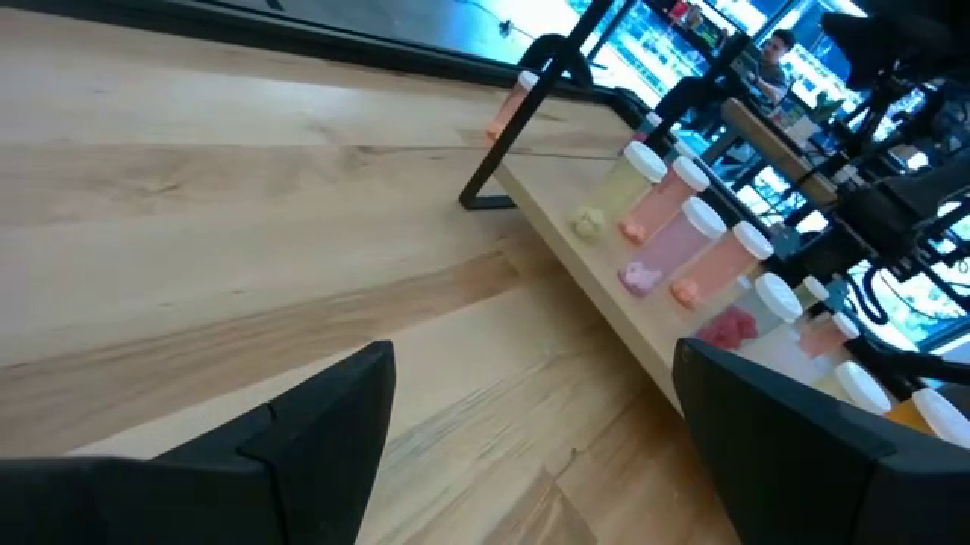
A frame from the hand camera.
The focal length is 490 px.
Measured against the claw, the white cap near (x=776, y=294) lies right.
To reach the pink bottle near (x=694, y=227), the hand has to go right.
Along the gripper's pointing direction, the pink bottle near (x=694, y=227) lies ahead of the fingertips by 6.4 in.
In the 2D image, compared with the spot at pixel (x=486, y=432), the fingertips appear higher.
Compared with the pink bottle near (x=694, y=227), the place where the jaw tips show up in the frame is lower.
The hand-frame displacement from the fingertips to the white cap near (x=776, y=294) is 5.3 in right, 1.4 in down and 5.2 in forward.
